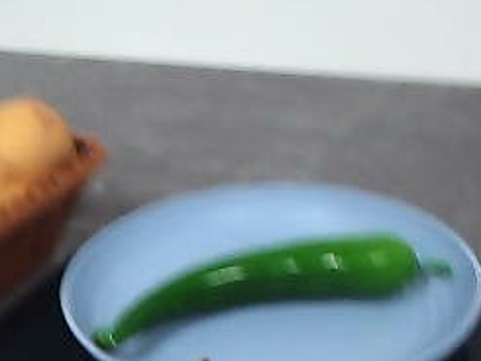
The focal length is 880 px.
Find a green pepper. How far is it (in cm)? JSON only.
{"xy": [370, 265], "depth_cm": 42.2}
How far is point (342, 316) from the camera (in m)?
0.424
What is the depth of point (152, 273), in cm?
46.5
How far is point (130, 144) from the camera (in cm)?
66.4
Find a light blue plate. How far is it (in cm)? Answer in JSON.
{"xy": [334, 354], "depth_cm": 39.9}
